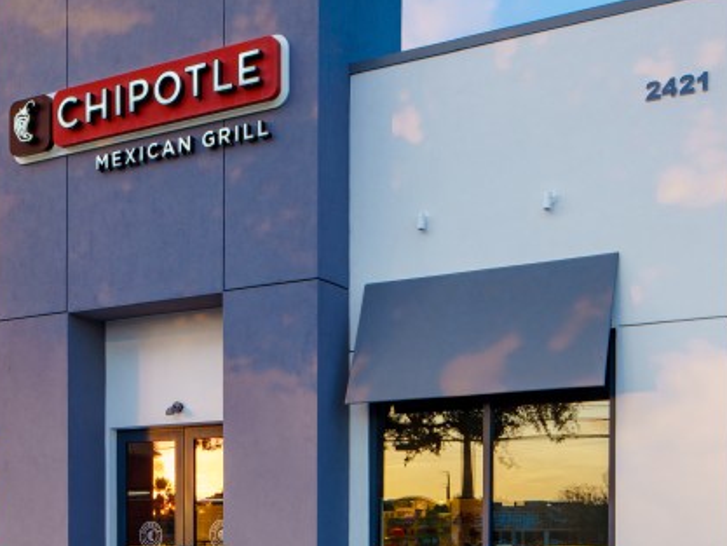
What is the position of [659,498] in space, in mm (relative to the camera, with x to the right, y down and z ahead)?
(2758, 2086, 12464)

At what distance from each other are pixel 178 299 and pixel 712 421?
5944mm

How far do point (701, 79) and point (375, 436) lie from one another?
501 centimetres

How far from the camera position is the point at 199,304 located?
590 inches

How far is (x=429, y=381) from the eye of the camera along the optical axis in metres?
13.2

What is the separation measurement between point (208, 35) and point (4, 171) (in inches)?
140

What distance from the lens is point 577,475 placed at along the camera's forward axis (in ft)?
42.5

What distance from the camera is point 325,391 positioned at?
540 inches

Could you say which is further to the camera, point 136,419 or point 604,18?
point 136,419

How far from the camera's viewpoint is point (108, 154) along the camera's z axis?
602 inches

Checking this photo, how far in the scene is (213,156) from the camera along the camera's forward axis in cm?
1459

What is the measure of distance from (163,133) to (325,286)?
2816mm

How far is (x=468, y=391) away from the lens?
12.9 m

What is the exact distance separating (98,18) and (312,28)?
317 cm

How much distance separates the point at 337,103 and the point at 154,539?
5589mm

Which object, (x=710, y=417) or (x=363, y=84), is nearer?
(x=710, y=417)

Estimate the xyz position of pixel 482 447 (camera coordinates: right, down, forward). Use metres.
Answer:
(1.20, 1.76, 13.46)

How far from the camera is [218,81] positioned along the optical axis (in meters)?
14.4

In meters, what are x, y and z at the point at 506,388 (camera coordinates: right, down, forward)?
(1.37, 1.10, 12.70)

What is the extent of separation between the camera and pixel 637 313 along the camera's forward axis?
12.8m
